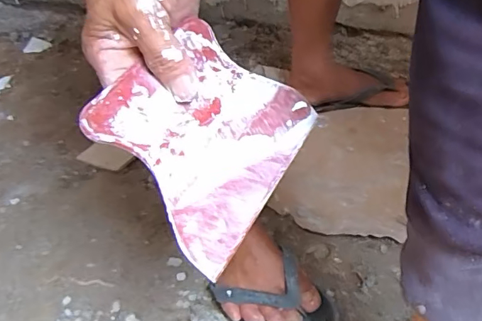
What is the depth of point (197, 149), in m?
0.329
